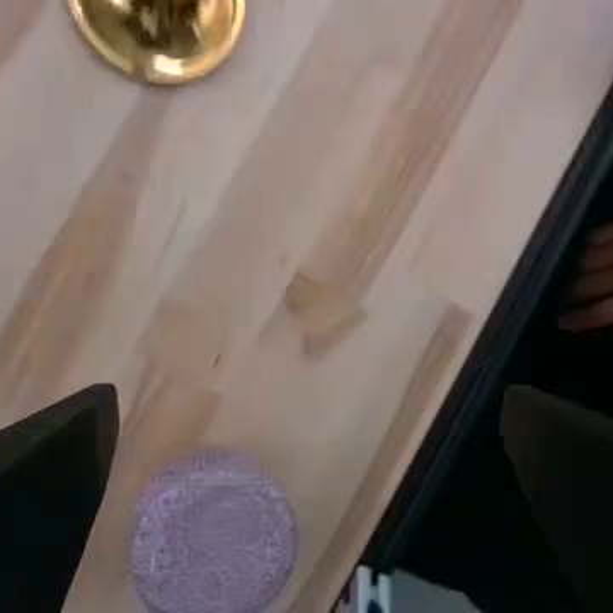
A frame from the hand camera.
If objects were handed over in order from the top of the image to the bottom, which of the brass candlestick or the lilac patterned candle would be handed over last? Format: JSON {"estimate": "the lilac patterned candle"}
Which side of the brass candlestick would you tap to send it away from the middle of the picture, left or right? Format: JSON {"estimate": "right"}
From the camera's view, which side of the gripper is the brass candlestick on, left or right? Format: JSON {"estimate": "left"}
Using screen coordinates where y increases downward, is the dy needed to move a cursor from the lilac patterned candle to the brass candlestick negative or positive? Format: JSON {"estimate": "negative"}
